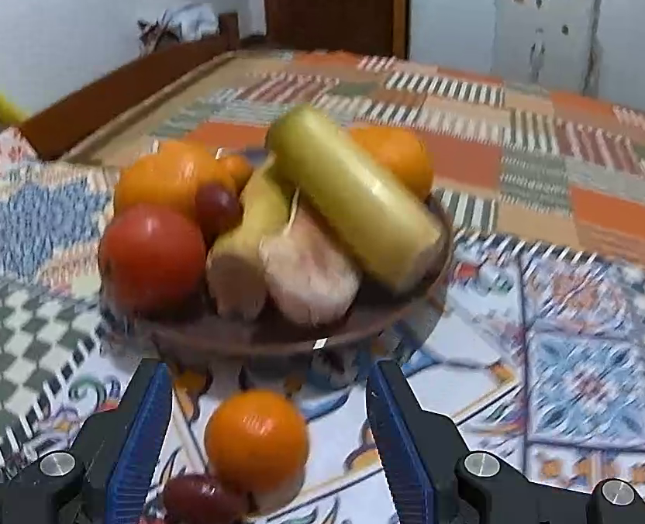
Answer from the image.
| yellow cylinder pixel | x=353, y=206 |
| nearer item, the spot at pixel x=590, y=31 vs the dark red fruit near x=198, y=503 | The dark red fruit near x=198, y=503. |
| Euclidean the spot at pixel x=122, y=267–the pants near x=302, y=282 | No pants visible. |
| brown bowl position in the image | x=249, y=338 |
